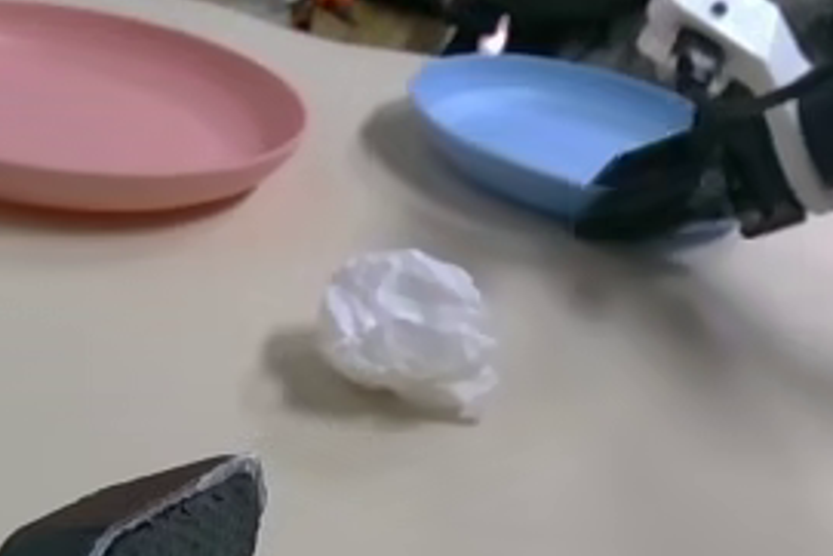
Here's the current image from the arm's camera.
the white tissue at [401, 327] width ... 5.6 cm
3D distance between the white tissue at [401, 327] and the light blue plate at [530, 127] ... 29.8 cm
